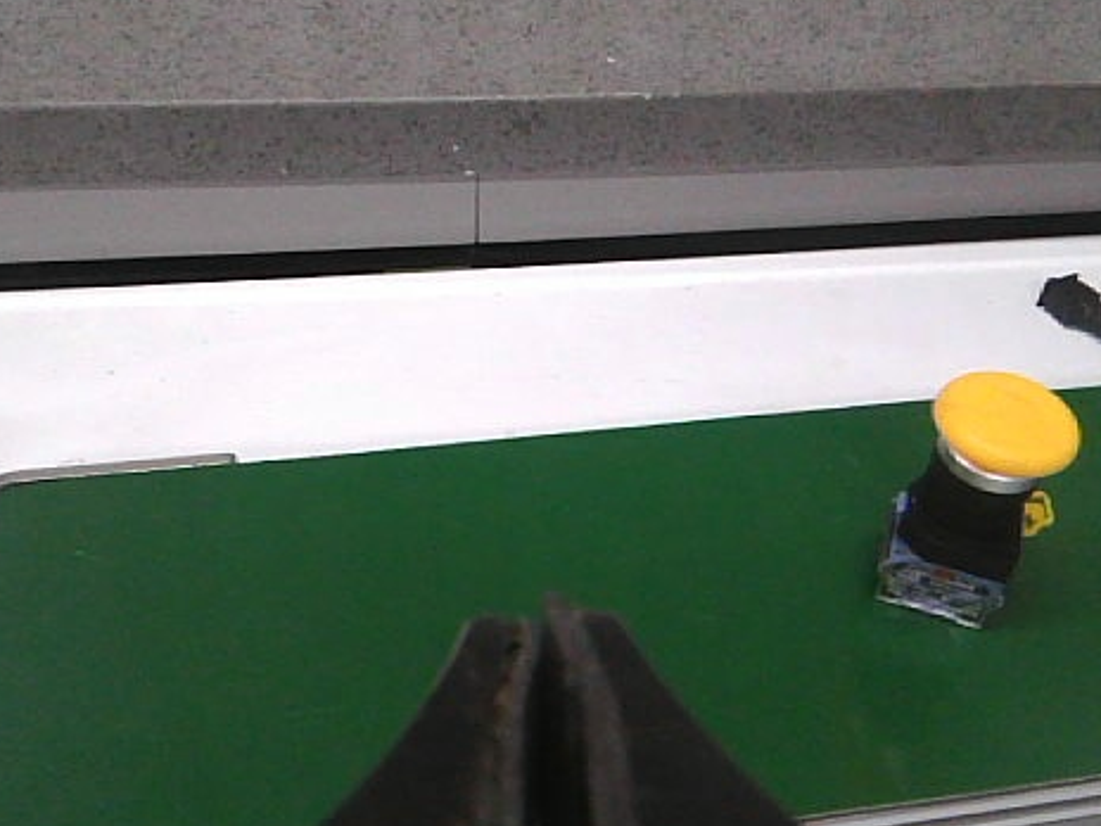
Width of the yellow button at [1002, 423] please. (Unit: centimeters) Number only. 4
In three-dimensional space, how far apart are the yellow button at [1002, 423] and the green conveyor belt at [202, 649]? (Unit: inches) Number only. 9
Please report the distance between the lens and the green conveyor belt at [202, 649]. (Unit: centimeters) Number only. 34
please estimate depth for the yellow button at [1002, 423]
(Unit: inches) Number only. 13
